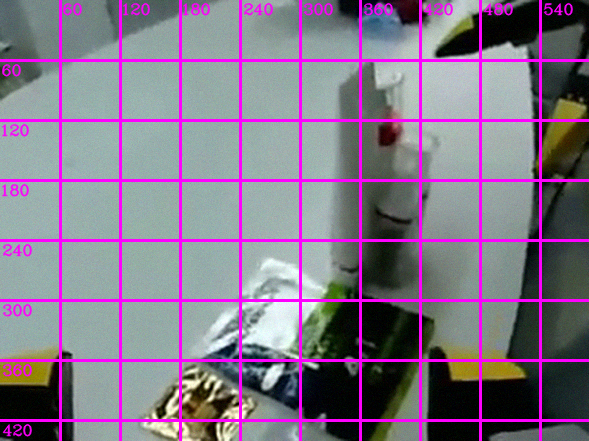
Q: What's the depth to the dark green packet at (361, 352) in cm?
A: Approximately 27.7 cm.
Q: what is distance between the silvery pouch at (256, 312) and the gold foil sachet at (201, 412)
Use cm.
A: Approximately 9.5 cm.
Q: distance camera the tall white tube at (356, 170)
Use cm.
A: Approximately 23.7 cm.
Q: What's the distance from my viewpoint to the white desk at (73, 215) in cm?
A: Approximately 41.0 cm.
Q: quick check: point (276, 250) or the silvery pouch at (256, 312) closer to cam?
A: The silvery pouch at (256, 312).
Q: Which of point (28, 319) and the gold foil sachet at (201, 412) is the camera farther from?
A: Point (28, 319).
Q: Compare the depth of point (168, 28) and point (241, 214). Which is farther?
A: Point (168, 28).
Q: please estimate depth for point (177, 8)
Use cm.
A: Approximately 252.5 cm.
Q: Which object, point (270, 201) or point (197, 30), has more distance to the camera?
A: Point (197, 30).
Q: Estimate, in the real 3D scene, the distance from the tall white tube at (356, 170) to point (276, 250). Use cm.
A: Approximately 14.7 cm.
